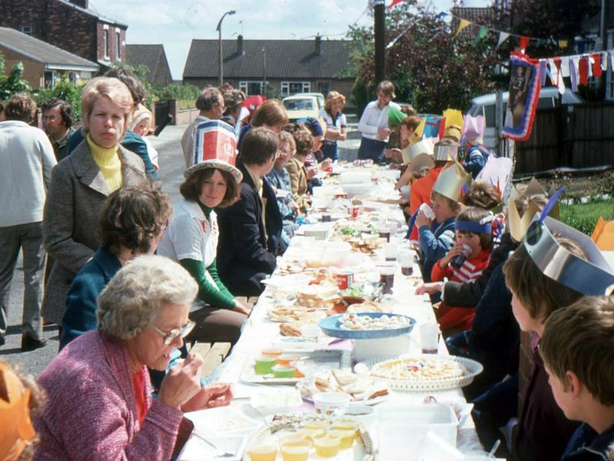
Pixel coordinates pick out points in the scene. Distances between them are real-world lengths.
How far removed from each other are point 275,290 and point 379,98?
958cm

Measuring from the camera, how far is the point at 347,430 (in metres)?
3.18

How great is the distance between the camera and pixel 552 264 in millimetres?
3408

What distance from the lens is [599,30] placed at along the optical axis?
26.5 meters

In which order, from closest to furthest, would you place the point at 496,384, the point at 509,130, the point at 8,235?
the point at 496,384 → the point at 8,235 → the point at 509,130

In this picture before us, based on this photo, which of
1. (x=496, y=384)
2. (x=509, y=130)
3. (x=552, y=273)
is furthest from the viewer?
(x=509, y=130)

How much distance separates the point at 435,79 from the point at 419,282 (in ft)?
64.7

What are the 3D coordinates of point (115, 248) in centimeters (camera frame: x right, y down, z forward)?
(-80, 8, 391)

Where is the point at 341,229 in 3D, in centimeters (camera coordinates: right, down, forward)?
(30, -1, 810)

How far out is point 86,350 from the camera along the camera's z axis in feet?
9.89

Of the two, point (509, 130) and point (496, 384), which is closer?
point (496, 384)

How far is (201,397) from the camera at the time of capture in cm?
361

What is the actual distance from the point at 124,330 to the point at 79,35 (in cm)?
5744

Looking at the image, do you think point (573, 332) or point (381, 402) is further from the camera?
point (381, 402)

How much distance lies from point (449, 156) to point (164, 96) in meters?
47.9

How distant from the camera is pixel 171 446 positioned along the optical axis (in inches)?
122

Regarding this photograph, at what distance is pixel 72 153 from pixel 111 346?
221 centimetres

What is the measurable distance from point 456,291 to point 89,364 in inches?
121

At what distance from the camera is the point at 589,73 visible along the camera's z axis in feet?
58.4

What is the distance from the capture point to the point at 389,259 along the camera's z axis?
264 inches

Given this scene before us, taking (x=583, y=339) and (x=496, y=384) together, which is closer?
(x=583, y=339)

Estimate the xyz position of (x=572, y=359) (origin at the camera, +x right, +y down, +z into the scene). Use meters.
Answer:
(0.75, 0.37, 2.69)

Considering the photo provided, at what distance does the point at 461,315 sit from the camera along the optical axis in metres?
6.09
